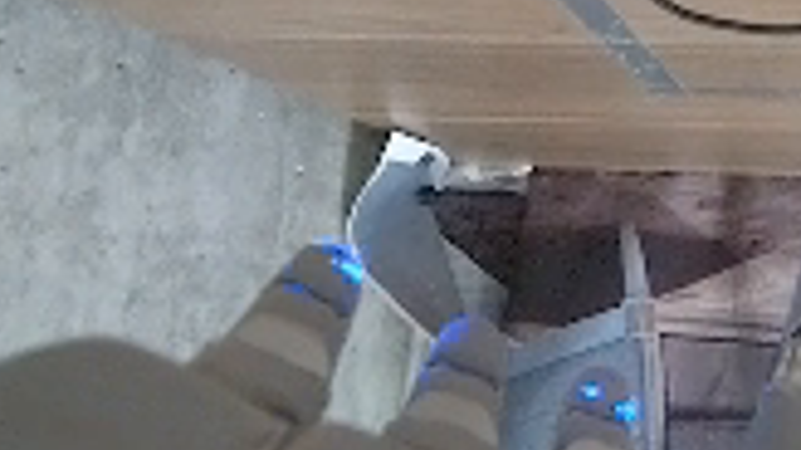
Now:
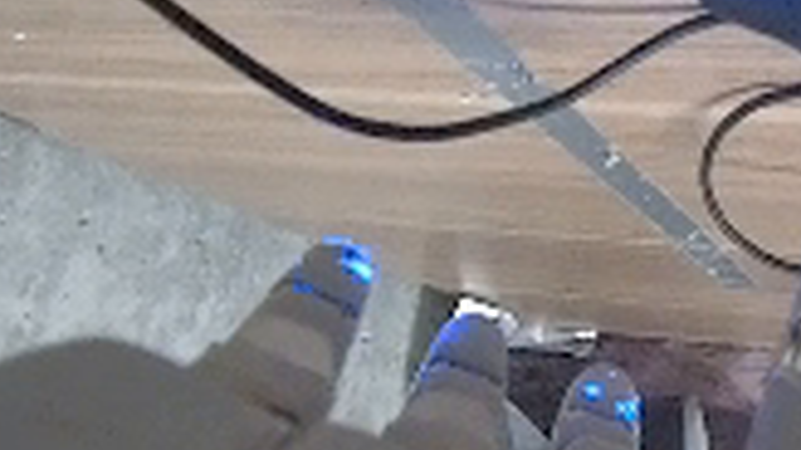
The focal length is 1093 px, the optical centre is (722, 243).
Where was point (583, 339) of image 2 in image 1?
[518, 175]
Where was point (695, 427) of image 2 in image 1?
[633, 253]
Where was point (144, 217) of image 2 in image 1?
[59, 40]
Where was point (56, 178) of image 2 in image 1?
out of view
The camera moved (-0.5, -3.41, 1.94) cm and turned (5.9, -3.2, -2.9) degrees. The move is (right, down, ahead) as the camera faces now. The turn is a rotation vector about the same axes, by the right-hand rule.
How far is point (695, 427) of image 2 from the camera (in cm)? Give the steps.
In image 1: (633, 253)
Lens distortion: small, but non-square pixels can throw off triangulation
Depth by eye ≈ 78.9 cm
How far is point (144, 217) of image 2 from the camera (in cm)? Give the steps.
In image 1: (59, 40)
Lens distortion: small, but non-square pixels can throw off triangulation
Depth by eye ≈ 46.7 cm
